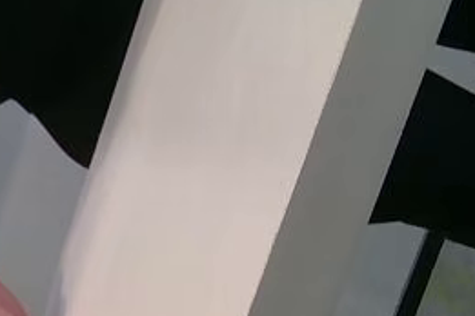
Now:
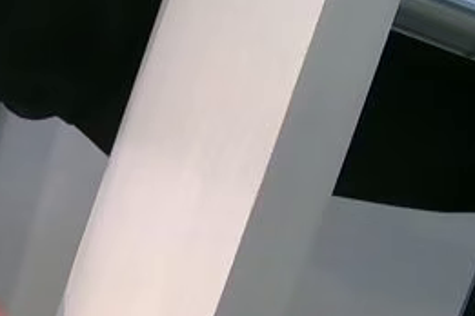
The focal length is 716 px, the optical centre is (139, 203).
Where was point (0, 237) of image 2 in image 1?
out of view
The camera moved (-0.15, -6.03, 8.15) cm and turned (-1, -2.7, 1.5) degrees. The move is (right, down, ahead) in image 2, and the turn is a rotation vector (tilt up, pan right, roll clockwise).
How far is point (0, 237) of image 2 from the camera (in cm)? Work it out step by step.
Same point in image 1: out of view, so can't triangulate
Estimated depth ≈ 126.8 cm
